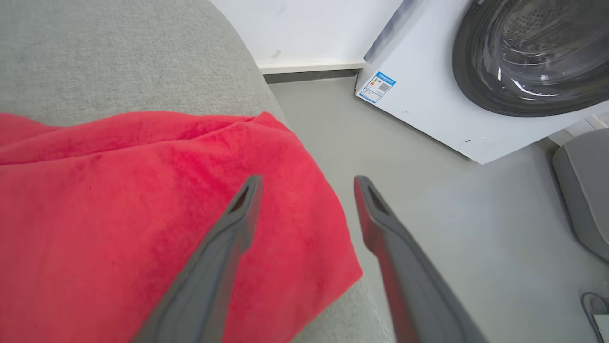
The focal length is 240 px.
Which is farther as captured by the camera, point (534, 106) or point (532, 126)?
point (532, 126)

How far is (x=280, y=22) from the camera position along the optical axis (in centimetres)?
56.9

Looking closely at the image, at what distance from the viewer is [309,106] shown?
78.9cm

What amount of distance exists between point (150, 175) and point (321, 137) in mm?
638

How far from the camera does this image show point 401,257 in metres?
0.068

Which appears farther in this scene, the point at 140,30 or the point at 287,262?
the point at 140,30

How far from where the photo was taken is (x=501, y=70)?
57.5 cm

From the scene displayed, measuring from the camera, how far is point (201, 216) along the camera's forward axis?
0.128 metres

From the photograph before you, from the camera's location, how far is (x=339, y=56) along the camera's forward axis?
0.805 metres

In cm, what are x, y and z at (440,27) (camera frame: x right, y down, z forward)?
(37.6, -38.6, 62.5)

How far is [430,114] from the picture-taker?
33.12 inches

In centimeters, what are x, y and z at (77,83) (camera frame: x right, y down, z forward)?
(-15.6, -5.9, 15.3)

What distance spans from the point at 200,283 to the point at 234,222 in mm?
23

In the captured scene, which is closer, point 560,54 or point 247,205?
point 247,205

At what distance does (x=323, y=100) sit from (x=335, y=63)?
136 mm

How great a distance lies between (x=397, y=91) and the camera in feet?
2.679

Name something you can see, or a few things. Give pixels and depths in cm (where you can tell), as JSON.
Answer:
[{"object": "white washing machine", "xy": [447, 95], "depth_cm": 76.2}, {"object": "garment", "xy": [143, 214], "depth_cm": 11.5}, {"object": "grey floor", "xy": [427, 204]}]

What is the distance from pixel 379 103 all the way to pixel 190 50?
0.780 m
